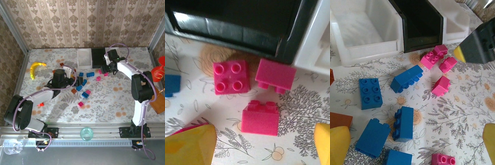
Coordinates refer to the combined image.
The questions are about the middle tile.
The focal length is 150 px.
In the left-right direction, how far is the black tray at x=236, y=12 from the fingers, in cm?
2.9 cm left
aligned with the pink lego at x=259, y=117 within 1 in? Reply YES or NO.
YES
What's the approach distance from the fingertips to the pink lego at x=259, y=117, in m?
0.027 m
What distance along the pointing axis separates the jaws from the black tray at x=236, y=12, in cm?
10.0 cm
